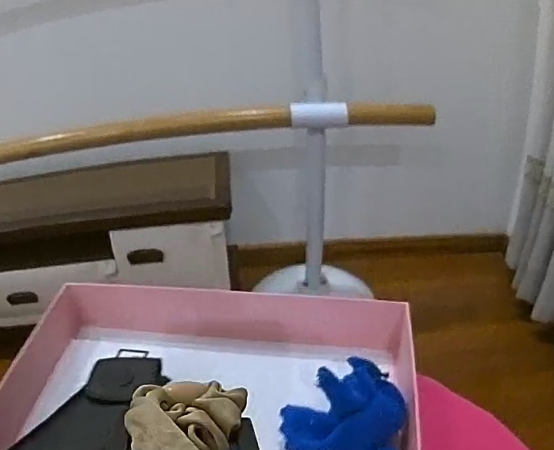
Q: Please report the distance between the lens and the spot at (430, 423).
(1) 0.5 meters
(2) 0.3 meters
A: 2
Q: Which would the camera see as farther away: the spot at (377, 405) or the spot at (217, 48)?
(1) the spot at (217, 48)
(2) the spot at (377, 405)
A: 1
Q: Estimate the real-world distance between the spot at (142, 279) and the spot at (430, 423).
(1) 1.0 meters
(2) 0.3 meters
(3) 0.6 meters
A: 1
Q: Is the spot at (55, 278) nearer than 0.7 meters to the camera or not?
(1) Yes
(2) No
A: 2
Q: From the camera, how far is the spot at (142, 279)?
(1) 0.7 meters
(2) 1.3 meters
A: 2
